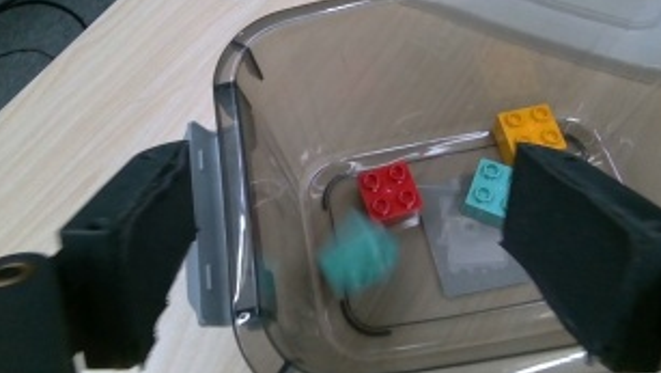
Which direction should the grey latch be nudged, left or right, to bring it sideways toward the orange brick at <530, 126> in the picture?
Right.
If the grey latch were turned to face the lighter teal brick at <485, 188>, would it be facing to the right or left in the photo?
Right.
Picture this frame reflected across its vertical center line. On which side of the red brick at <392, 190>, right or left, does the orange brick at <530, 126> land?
Left.
